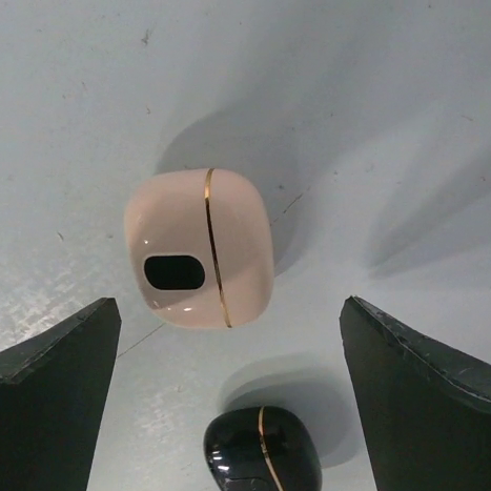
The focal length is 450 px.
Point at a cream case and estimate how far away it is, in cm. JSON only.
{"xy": [202, 247], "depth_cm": 13.2}
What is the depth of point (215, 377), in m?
0.19
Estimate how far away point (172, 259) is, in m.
0.14
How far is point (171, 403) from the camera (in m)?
0.20
